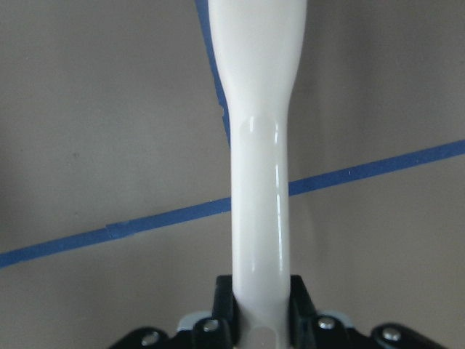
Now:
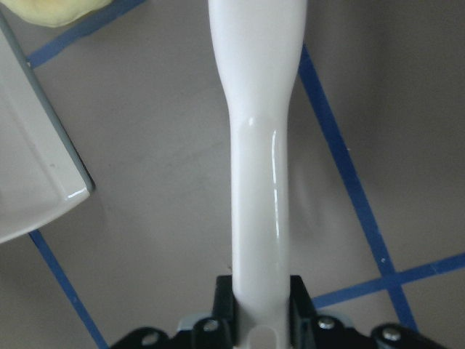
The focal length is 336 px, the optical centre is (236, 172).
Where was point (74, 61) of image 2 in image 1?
out of view
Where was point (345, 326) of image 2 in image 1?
on the gripper
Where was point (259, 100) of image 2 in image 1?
moved
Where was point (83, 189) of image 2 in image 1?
out of view
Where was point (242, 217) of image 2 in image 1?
moved
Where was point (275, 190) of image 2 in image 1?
moved
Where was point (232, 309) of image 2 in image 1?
on the gripper
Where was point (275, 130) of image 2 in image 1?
moved
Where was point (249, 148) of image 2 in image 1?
moved
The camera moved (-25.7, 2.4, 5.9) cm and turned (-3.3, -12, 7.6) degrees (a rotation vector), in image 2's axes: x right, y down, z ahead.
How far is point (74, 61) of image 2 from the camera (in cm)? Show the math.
Match in image 1: out of view, so can't triangulate
Estimated depth ≈ 22.3 cm
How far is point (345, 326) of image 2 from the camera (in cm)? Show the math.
Match in image 1: it moves with the camera, so can't triangulate
Estimated depth ≈ 11.2 cm
